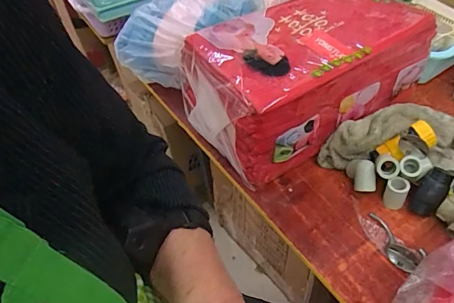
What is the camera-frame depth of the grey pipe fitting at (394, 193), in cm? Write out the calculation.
Edges: (401, 177), (390, 209)
Real size across the line of sight ~ 4.4 cm
Apparent size = sqrt((401 - 390)**2 + (209 - 177)**2) = 34 px
Focal length ~ 390 px
Depth = focal length * real size / apparent size = 390 * 4.4 / 34 = 50.5 cm
